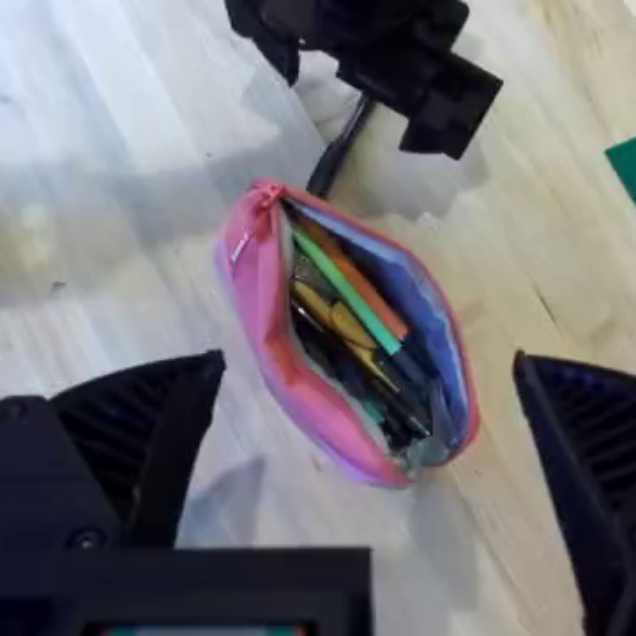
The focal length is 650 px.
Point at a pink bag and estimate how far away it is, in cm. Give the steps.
Location: (255, 246)
Edge pixels: (261, 181), (428, 464)
Size in pixels = √((428 − 261)² + (464 − 181)²) = 329 px
Real size ≈ 20.9 cm
Depth = focal length × real size / size in pixels = 650 × 20.9 / 329 = 41.3 cm
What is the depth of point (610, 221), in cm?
52.8
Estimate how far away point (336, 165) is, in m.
0.499
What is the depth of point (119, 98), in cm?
49.2
